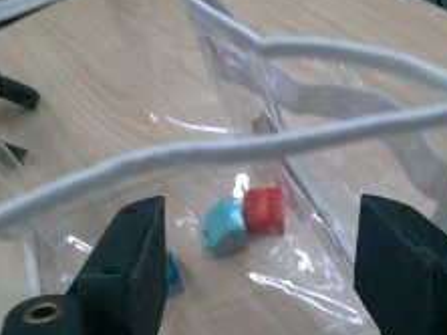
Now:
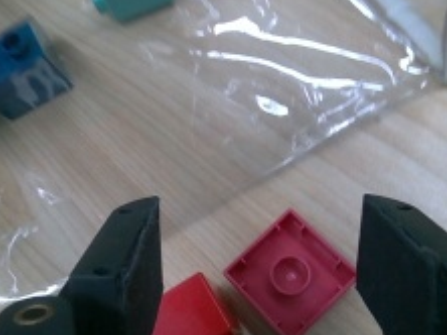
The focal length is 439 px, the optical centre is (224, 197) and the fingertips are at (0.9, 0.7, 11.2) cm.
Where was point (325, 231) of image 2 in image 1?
out of view
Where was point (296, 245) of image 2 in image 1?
out of view
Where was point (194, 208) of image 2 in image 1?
out of view
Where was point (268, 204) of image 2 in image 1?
out of view
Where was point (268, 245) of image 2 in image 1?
out of view
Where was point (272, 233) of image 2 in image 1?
out of view
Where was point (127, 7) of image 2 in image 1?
[222, 247]
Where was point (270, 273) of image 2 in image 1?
out of view
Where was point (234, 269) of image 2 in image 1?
out of view
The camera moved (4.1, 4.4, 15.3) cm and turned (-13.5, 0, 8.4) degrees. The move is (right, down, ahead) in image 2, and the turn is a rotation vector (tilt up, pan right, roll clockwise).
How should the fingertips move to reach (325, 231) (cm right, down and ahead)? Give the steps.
In image 1: out of view, so can't triangulate
Estimated depth ≈ 15.6 cm
Right of the camera = (x - centre x) * depth / focal length = (325 - 224) * 15.6 / 439 = 3.6 cm
Down from the camera = (y - centre y) * depth / focal length = (231 - 197) * 15.6 / 439 = 1.2 cm
From the fingertips = (right, down, depth) - fingertips = (3.6, 1.2, 15.6) - (0.9, 0.7, 11.2) = (2.7, 0.5, 4.4) cm
Is that point where the fingertips would close? no
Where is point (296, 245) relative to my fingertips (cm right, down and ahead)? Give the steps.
In image 1: out of view, so can't triangulate
Estimated depth ≈ 14.8 cm
Right of the camera = (x - centre x) * depth / focal length = (296 - 224) * 14.8 / 439 = 2.4 cm
Down from the camera = (y - centre y) * depth / focal length = (245 - 197) * 14.8 / 439 = 1.6 cm
From the fingertips = (right, down, depth) - fingertips = (2.4, 1.6, 14.8) - (0.9, 0.7, 11.2) = (1.5, 0.9, 3.6) cm
Is that point where the fingertips would close? no
